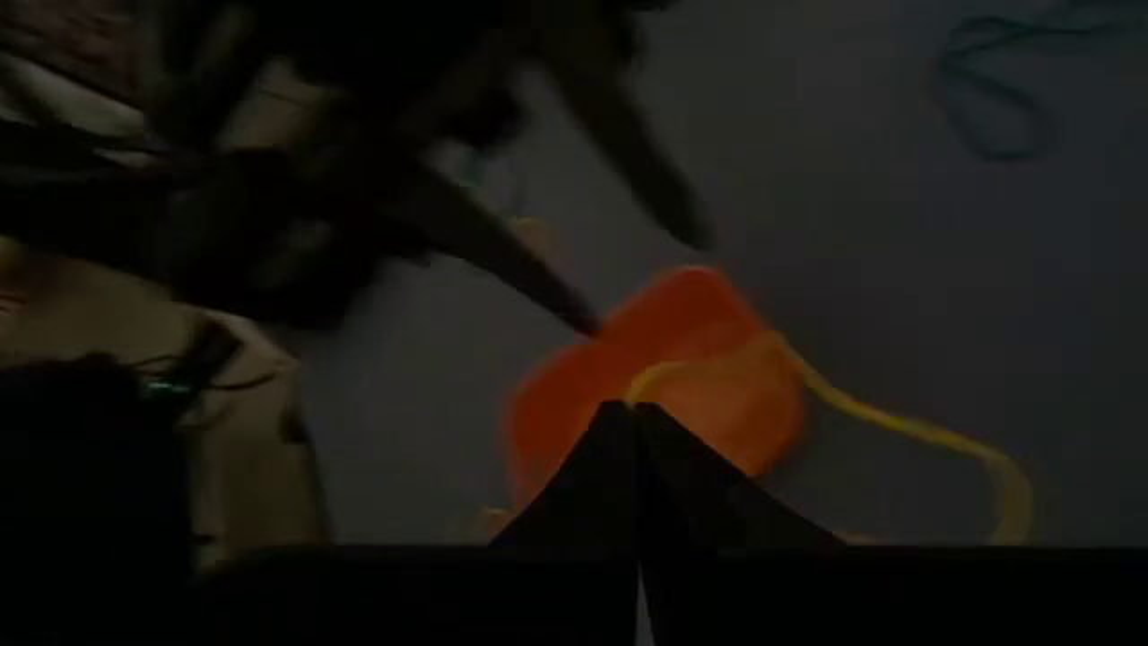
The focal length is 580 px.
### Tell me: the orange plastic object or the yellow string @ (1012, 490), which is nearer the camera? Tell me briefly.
the yellow string

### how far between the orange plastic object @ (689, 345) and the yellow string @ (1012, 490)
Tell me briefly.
Estimated: 0.166 m.

